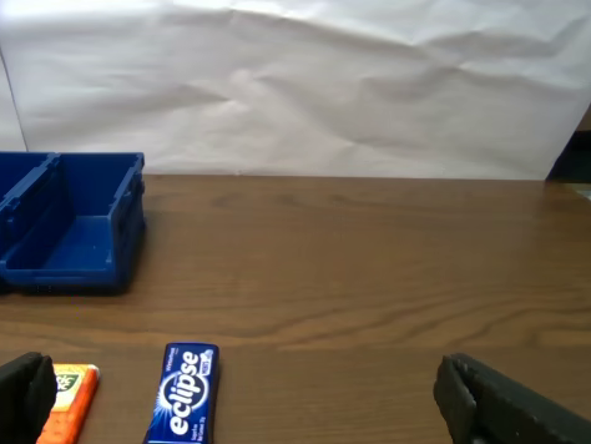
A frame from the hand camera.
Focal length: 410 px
> If the blue pack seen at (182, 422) is the target, which direction of camera turn would worsen the aim, right or left?
Right.
> From the camera's own point of view, is the blue tray seen at (69, 222) toward its left or right?
Left.
